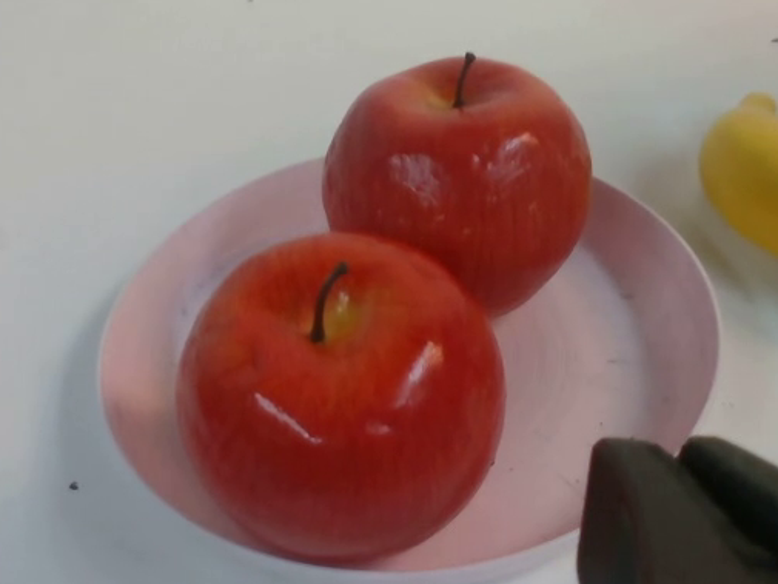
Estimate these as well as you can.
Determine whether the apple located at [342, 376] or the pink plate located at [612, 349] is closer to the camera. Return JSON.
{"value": "apple"}

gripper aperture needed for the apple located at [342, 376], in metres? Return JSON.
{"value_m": 0.081}

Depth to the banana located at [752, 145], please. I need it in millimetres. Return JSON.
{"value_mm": 308}

